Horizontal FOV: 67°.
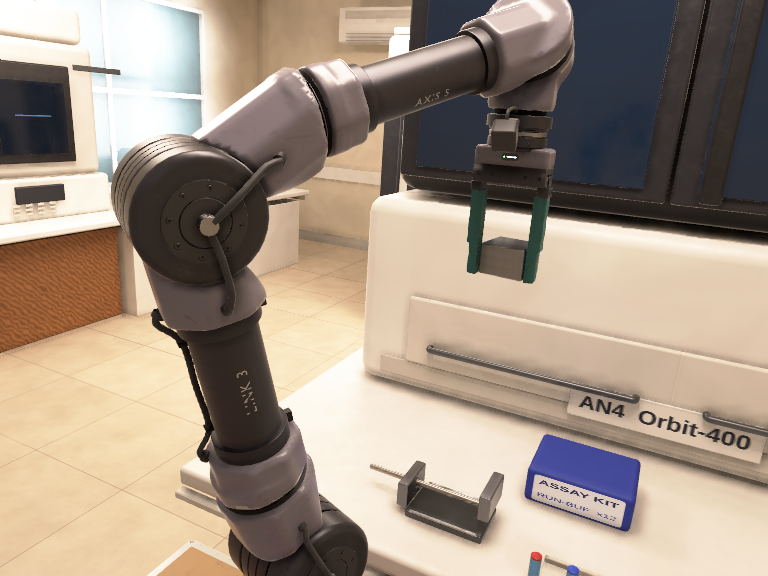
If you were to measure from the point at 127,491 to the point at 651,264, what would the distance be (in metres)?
2.36

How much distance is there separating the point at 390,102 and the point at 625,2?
1.14 meters

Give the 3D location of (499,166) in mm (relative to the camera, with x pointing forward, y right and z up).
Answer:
(633, 126, 133)

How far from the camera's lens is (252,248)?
1.548 feet

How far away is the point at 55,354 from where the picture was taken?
391.2 cm

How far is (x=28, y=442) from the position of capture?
9.559 feet

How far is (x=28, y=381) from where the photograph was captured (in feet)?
11.56

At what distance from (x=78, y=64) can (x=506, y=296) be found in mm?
3889

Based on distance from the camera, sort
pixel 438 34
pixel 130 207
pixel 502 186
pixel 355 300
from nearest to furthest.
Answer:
pixel 130 207 → pixel 438 34 → pixel 502 186 → pixel 355 300

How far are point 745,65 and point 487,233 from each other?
0.72m

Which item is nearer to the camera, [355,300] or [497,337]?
[497,337]

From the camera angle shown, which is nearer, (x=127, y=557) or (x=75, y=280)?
(x=127, y=557)

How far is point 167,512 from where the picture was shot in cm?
248.3

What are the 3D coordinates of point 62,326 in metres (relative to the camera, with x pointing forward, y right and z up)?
(4.252, -2.362, -0.283)

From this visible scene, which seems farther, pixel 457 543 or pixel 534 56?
pixel 457 543

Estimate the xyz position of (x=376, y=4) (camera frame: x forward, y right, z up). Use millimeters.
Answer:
(6657, -86, 3261)

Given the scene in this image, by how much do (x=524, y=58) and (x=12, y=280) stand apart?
421.0 centimetres

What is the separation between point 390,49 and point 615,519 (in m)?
3.75

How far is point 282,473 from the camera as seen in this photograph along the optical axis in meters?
0.58

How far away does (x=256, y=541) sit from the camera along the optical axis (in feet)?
1.98

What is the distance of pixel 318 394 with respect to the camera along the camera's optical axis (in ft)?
6.04

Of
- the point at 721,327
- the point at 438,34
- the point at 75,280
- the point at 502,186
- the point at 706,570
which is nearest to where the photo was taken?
the point at 706,570

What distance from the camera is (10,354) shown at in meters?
3.87
